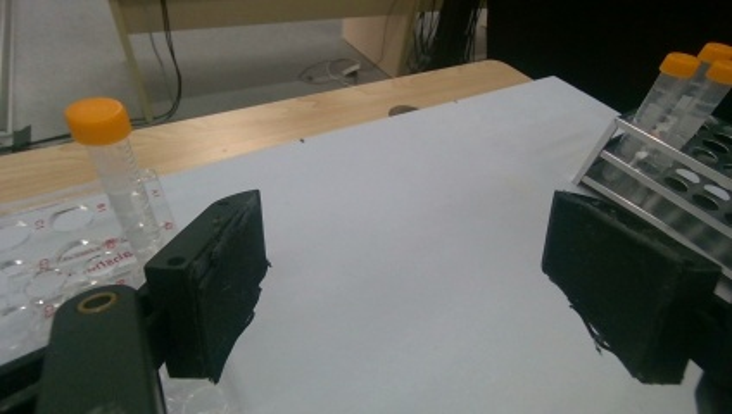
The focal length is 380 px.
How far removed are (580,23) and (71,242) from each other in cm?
126.4

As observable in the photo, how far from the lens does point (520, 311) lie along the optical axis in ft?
0.822

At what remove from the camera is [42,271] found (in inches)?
6.09

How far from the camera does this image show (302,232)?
274 millimetres

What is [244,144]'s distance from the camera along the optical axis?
36.9cm

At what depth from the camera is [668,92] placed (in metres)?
0.282

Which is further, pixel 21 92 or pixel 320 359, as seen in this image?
pixel 21 92

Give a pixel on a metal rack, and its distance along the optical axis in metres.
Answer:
(665,173), 0.310 metres

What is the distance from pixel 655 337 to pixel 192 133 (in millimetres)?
387

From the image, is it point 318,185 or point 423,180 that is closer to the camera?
point 318,185

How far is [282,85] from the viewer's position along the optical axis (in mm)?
1758

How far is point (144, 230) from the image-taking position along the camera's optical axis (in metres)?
0.167

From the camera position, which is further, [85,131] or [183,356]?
[85,131]

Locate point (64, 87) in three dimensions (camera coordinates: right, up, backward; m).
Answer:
(-1.242, 0.494, -1.539)

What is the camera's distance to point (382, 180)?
0.326 metres

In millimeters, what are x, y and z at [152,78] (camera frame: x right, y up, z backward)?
(-935, 565, -1647)

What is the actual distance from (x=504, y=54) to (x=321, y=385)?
4.677 ft

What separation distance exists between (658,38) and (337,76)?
132.9cm
